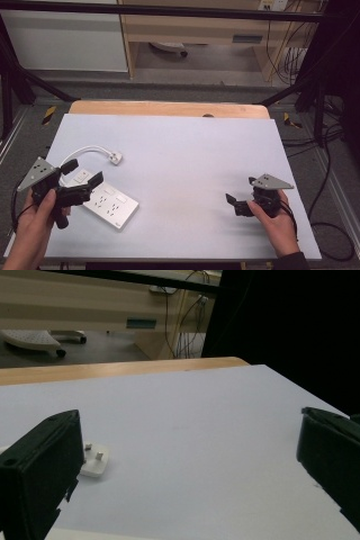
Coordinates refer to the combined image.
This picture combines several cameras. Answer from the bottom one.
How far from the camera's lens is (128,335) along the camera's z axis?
2.35m

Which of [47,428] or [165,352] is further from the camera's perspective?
[165,352]

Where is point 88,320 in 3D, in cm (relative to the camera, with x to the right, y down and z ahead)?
(-53.4, -49.4, 138.6)

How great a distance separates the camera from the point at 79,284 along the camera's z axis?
125.4 centimetres

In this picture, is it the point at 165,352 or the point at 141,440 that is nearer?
the point at 141,440

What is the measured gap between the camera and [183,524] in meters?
0.26

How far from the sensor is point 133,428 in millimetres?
364

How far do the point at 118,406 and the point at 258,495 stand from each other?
246 millimetres

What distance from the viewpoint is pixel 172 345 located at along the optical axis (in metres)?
1.77

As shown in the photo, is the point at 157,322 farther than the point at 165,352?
No

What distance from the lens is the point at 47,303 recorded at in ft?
4.03

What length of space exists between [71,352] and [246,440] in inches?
67.67

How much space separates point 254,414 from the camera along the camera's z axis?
48.4 cm

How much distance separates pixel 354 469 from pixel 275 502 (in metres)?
0.27

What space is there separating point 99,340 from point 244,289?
1299 millimetres

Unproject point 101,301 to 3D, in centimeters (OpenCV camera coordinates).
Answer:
(-44.7, -58.8, 136.4)

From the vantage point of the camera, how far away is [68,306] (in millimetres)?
1294
